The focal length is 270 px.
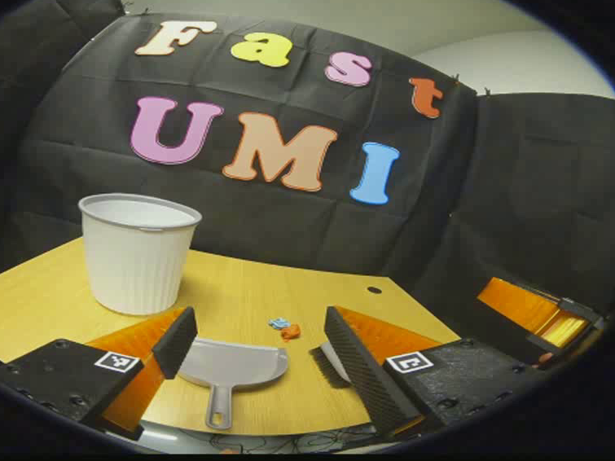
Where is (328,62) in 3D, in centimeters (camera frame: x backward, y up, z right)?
(-68.5, 62.4, 9.8)

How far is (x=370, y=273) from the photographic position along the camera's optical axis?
85.4cm

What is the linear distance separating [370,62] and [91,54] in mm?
1051

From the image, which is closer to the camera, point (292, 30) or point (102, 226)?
point (102, 226)

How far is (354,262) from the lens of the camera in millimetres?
835

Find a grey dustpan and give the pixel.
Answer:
(232, 366)

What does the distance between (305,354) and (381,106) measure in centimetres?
82.8

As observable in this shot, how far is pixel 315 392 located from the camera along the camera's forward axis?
29.4cm

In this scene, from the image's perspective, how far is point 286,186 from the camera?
744mm

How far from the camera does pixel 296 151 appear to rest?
72.9 cm

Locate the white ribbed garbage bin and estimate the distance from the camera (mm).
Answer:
[138, 252], 312 mm

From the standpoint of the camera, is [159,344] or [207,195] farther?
[207,195]

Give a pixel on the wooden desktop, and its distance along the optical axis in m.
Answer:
(248, 296), 0.555 m

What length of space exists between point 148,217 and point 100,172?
402 millimetres

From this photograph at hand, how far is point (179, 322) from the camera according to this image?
0.114 metres

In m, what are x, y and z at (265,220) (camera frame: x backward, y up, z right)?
(-0.753, 0.034, -0.122)

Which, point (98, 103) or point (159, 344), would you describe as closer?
point (159, 344)

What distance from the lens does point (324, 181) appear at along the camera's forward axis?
766mm

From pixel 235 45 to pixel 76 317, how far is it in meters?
0.933

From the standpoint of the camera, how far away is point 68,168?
547 mm
